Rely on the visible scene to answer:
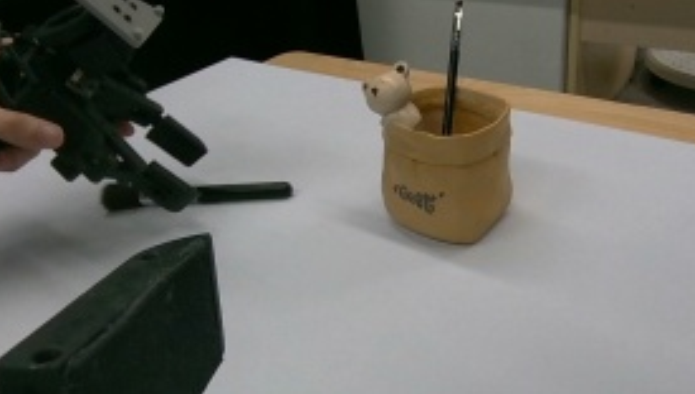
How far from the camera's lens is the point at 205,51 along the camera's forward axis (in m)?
1.441

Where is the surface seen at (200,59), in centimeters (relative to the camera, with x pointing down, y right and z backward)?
(-34.1, -35.7, -143.9)

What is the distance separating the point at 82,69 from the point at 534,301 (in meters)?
0.305

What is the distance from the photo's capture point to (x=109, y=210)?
0.450 metres

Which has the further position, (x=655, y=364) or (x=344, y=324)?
(x=344, y=324)

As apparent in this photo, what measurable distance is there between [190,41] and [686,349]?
1356 mm

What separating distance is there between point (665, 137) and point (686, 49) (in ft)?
3.590

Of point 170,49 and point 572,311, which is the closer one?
point 572,311

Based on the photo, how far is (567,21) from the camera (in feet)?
4.708

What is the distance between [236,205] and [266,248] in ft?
0.225

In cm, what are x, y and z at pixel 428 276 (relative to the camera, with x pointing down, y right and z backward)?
(4.7, 4.8, -31.8)

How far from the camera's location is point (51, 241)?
1.394ft

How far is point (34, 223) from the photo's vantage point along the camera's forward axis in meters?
0.451

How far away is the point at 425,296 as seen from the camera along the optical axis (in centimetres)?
30.4

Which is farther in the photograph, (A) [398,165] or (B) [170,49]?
(B) [170,49]

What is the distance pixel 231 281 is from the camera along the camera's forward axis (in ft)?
1.141

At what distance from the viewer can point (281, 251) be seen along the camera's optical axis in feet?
1.200
